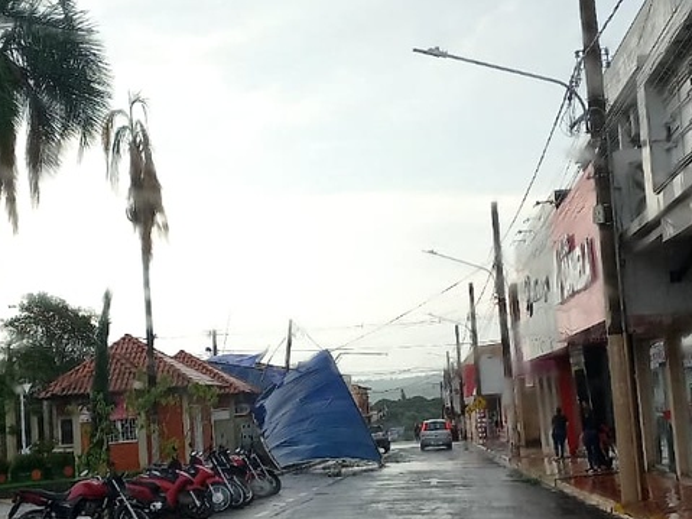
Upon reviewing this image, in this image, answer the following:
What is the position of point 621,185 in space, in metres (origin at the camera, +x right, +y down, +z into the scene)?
(4.46, -1.18, 23.53)

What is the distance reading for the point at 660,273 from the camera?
2423cm

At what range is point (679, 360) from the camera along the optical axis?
2612 centimetres

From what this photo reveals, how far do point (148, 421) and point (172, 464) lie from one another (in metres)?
7.89

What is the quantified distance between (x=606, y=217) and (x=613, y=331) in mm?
1655

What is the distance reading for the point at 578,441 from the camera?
42.0 m

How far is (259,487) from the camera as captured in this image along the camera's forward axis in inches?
1168

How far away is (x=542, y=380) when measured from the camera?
4772 centimetres

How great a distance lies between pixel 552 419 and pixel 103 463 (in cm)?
2009

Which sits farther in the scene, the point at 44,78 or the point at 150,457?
the point at 150,457

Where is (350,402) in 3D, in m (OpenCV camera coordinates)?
(0.12, 4.10, 41.06)

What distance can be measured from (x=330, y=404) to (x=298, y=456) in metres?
1.72

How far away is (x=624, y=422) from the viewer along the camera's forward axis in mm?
20831

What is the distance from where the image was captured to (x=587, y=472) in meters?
30.8

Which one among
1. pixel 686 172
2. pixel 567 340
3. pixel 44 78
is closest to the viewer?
pixel 686 172

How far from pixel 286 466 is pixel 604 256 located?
2111cm

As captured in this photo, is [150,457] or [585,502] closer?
[585,502]

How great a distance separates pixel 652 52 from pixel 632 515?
6213 mm

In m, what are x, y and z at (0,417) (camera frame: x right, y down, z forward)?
(-4.99, 2.27, 20.58)

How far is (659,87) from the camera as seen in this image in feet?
65.9

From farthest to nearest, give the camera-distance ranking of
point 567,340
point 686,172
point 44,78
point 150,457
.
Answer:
point 150,457, point 567,340, point 44,78, point 686,172

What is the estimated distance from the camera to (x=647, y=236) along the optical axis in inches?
903
